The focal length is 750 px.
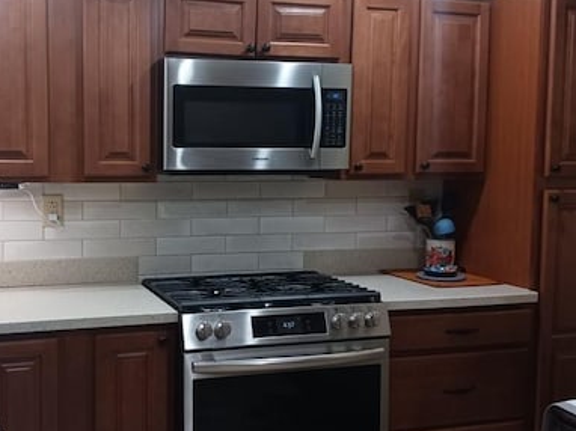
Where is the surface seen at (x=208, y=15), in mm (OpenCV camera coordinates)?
(-302, -762, 2852)

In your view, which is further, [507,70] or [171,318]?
[507,70]

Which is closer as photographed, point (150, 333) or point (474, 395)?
point (150, 333)

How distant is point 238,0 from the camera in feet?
9.49

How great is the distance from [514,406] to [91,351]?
1754 millimetres

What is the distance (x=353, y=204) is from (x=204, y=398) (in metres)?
1.29

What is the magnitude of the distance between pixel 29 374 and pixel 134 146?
0.91 meters

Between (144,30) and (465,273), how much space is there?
178cm

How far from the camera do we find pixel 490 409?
3.15m

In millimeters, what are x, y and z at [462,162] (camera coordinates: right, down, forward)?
(743, -231, 3329)

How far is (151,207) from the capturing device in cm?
311

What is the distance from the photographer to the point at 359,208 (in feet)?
11.5

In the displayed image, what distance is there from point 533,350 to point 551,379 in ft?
0.46

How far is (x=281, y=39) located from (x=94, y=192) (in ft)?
3.18

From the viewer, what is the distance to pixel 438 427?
3058 millimetres

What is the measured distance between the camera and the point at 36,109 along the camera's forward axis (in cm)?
264

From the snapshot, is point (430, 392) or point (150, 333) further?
point (430, 392)

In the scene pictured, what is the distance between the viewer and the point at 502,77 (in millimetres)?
3262

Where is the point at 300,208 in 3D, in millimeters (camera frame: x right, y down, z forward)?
(54, -31, 3387)

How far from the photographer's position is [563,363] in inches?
127

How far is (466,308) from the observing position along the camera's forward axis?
9.97ft
